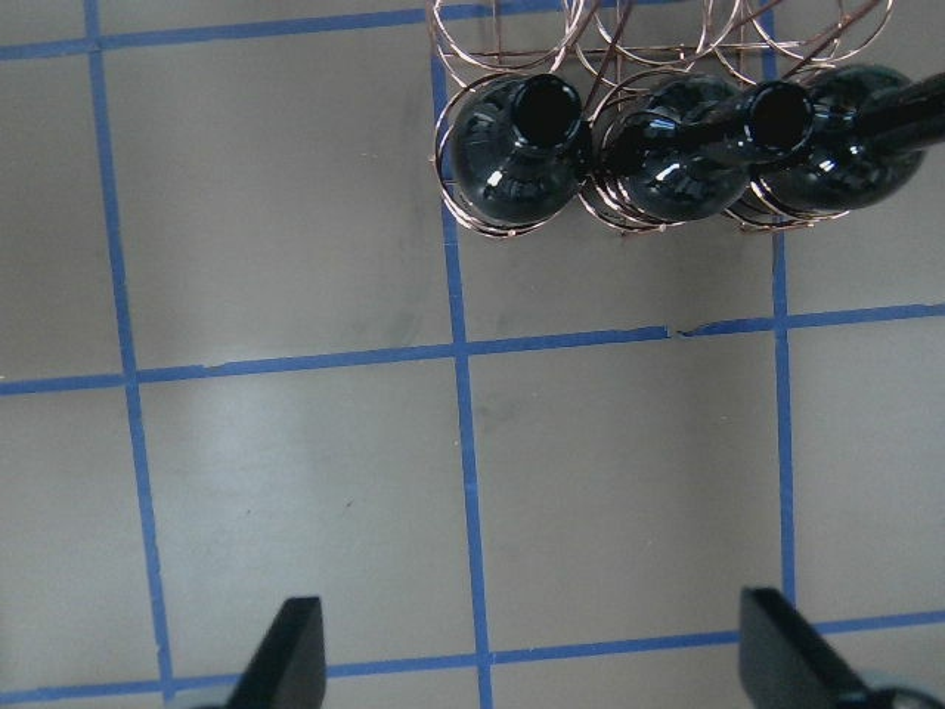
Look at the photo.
wrist camera: gripper needs up or down to point at the bottle near (520, 151)?
Answer: up
What advance is still needed to bring the fingertips level with the bottle near (520, 151), in cm? Just the number.
Answer: 10.3
